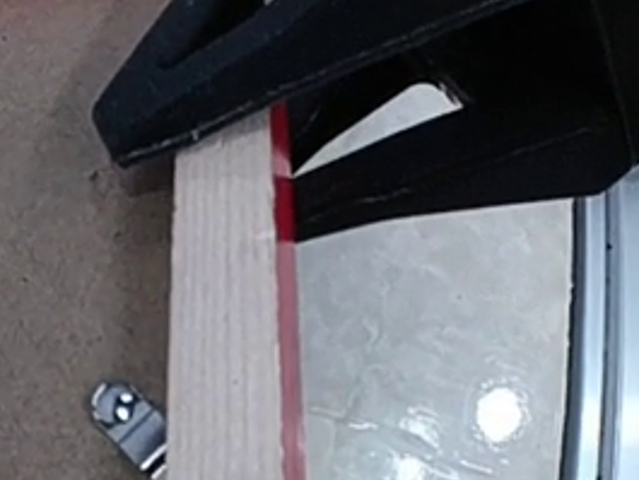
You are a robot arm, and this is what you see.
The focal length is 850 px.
The distance between the camera and the point at <230, 377> comes out to 4.5 inches.
Between the small metal clip at <131, 430> and the point at <314, 266>, the one more in the foreground is the small metal clip at <131, 430>.
In the real scene, the small metal clip at <131, 430> and the point at <230, 377> are separated by 0.7 inches, point to point.
Seen from the camera, the point at <213, 179> lies at a depth of 5.3 inches.
Going straight from the point at <314, 266> to the point at <213, 179> covers 7.6 inches.
The distance from the camera to the point at <637, 51> is 5.5 inches.
In camera coordinates, the point at <278, 220> has a depth of 5.1 inches.
